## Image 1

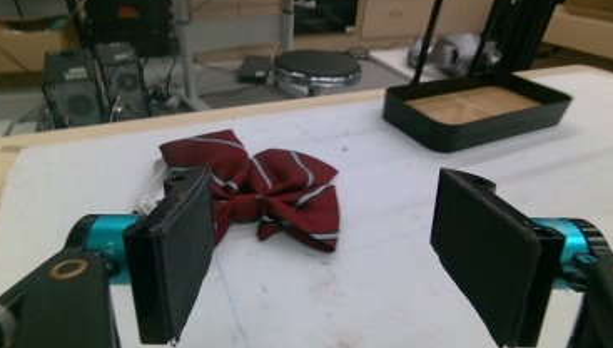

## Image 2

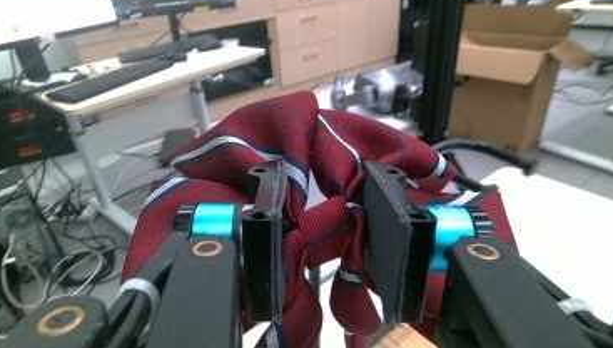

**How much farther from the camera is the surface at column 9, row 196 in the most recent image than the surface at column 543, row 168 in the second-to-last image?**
0.851 m

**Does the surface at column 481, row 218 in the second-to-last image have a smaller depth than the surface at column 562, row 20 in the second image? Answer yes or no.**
yes

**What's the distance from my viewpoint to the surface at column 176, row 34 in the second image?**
1.687 m

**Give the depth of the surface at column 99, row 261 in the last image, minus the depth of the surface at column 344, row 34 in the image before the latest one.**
-1.538 m

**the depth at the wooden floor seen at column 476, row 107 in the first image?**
0.423 m

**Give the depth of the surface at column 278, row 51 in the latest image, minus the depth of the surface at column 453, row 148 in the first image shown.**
2.365 m

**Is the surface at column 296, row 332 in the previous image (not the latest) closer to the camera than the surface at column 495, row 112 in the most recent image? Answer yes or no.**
yes

